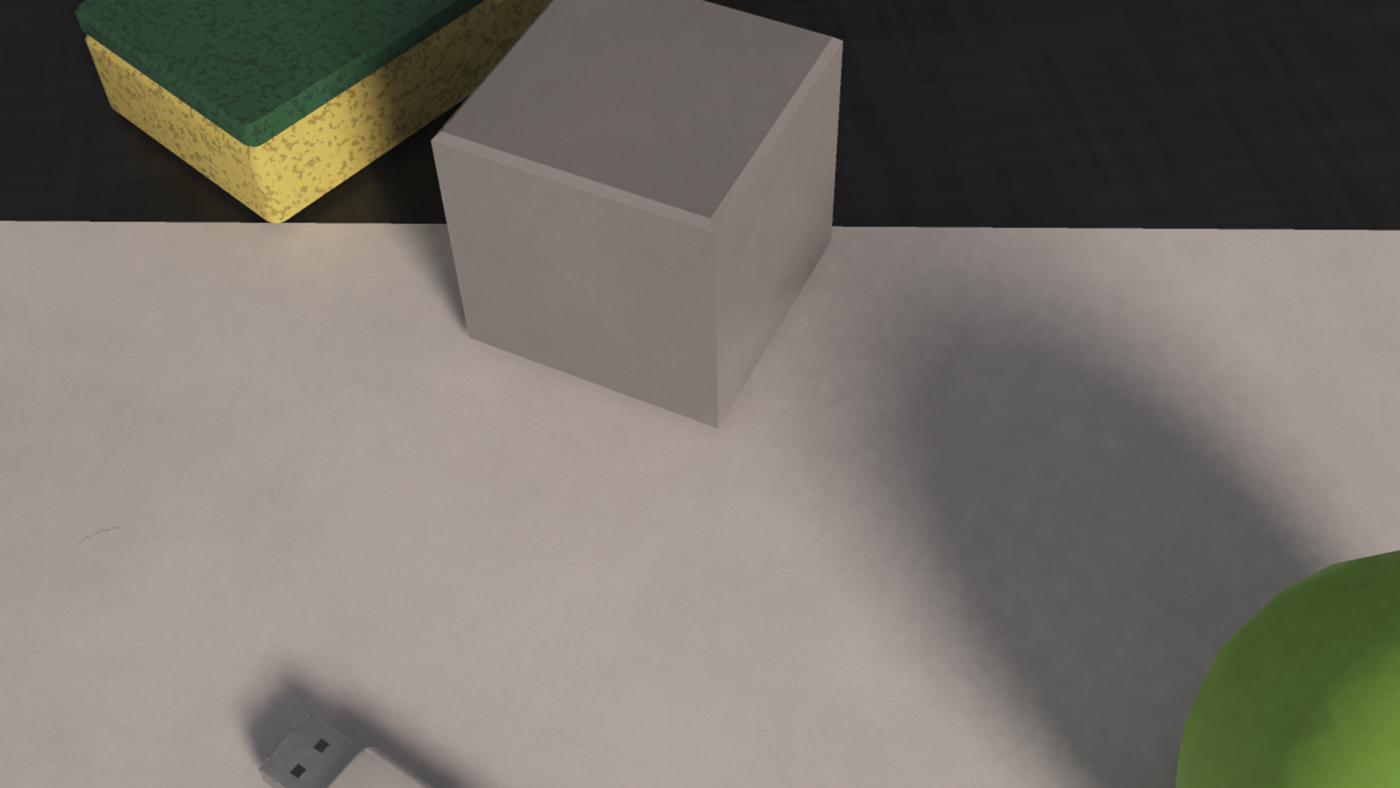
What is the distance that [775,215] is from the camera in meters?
0.294

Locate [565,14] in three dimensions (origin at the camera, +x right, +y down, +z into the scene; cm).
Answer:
(-2.5, -6.9, 30.1)

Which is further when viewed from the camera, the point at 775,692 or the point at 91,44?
the point at 91,44

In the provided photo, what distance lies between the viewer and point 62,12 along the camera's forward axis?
0.392m

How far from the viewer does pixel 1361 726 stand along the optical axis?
0.200m

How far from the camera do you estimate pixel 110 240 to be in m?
0.342

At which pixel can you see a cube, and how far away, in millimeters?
[644, 193], 270 millimeters

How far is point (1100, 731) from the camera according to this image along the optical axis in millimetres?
266

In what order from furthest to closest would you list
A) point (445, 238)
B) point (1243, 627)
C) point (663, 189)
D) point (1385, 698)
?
point (445, 238) → point (663, 189) → point (1243, 627) → point (1385, 698)

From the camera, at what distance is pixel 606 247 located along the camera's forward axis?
0.281m

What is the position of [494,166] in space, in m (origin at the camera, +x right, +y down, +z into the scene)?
(-0.035, -0.039, 0.279)

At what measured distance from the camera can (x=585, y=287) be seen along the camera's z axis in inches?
11.51

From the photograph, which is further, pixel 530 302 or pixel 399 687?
pixel 530 302

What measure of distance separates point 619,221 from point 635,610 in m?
0.066

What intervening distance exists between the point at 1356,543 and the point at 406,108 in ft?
0.683

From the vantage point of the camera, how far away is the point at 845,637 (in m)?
0.278

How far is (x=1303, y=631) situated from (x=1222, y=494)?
84 mm

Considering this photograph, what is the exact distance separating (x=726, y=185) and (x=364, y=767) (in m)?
0.109
